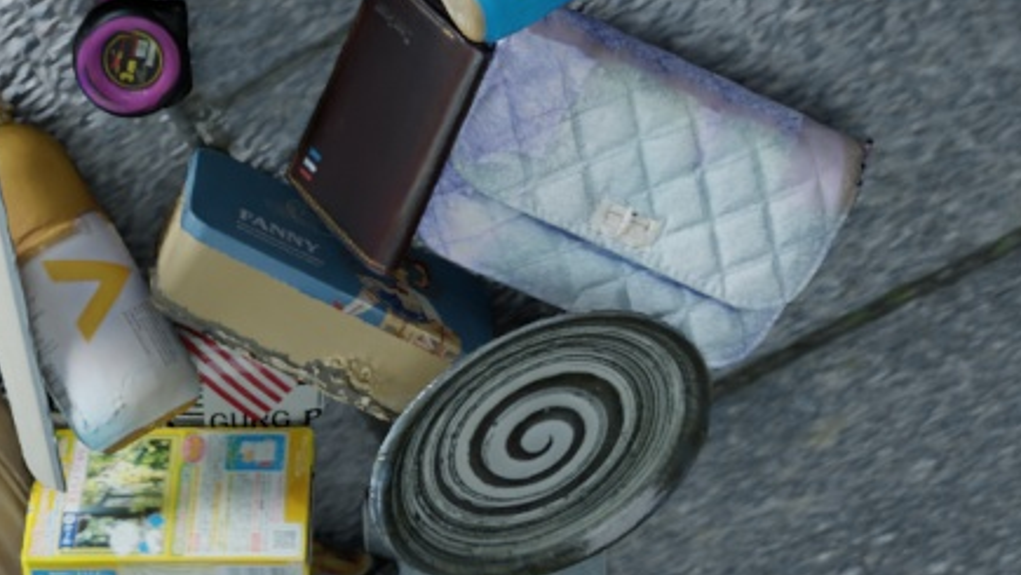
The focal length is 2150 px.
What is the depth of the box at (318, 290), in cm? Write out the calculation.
Edge pixels: (182, 188), (490, 338)
True size ≈ 16.8 cm
Size in pixels = sqrt((490 - 182)^2 + (338 - 188)^2) = 343 px
Distance from the camera = focal length * true size / size in pixels = 2150 * 16.8 / 343 = 105.3 cm
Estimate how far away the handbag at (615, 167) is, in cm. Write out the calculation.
Edge pixels: (467, 117), (819, 269)
True size ≈ 18.4 cm
Size in pixels = sqrt((819 - 467)^2 + (269 - 117)^2) = 383 px
Distance from the camera = focal length * true size / size in pixels = 2150 * 18.4 / 383 = 103.3 cm
